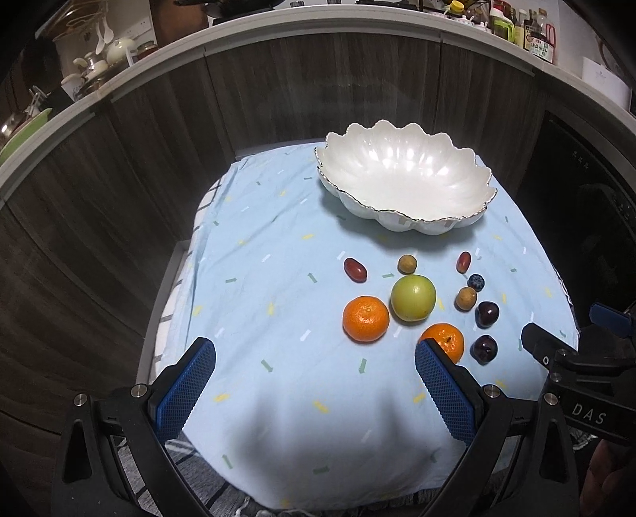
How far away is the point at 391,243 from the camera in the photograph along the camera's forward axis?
12.41 inches

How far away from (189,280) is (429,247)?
327mm

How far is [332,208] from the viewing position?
36.3 cm

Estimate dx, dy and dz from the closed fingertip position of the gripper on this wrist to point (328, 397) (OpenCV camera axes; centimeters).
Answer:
(1.3, 8.6, 7.9)

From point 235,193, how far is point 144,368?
2.297 ft

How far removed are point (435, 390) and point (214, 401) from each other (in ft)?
0.712

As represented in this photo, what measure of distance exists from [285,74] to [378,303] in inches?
22.93

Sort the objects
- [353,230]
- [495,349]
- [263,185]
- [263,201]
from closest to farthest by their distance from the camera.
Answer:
[495,349] < [353,230] < [263,201] < [263,185]

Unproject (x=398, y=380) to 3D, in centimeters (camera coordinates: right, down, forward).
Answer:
(8.2, 10.7, 21.1)

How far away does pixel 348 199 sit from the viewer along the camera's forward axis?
0.919 feet

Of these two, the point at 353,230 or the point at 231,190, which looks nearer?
the point at 353,230

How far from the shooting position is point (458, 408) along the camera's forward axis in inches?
2.48

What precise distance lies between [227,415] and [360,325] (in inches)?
6.37

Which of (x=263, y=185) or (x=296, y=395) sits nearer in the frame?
(x=296, y=395)

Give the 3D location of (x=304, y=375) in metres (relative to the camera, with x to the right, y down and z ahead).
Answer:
(-0.010, 0.103, 0.224)

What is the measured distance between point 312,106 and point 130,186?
0.647 metres

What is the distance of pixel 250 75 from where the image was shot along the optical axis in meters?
0.455

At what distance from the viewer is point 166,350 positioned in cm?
24.2

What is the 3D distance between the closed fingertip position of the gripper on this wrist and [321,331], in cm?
12.5

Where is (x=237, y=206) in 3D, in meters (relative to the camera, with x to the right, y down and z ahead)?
(-0.128, -0.105, 0.384)

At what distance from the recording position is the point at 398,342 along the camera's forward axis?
0.771 ft

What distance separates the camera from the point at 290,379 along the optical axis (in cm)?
22.4

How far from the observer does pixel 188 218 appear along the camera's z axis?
0.844 meters

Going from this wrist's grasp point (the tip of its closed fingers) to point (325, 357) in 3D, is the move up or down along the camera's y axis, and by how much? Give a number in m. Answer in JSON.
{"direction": "down", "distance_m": 0.053}

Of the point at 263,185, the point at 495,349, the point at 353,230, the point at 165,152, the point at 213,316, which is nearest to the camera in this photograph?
the point at 495,349

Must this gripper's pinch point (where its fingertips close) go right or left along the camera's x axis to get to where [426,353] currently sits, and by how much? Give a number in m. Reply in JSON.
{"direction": "right", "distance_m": 0.050}

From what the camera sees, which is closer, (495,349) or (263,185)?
(495,349)
